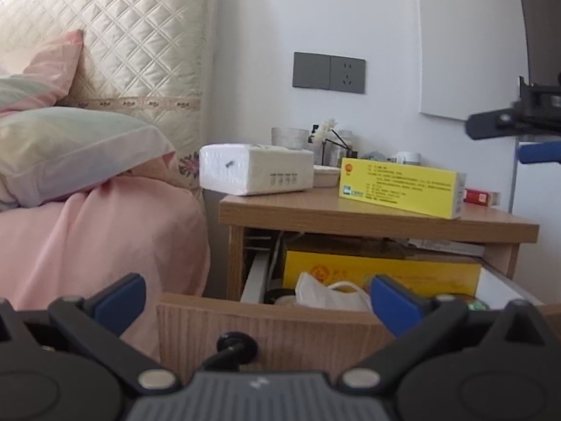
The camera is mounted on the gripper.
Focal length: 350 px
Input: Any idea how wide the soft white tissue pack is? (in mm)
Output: 55 millimeters
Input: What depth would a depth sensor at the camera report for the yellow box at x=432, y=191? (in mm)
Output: 343 millimeters
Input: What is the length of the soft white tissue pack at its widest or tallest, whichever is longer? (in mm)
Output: 153 millimeters
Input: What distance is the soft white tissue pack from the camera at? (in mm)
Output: 401 millimeters
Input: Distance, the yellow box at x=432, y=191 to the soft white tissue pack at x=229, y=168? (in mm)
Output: 230 millimeters
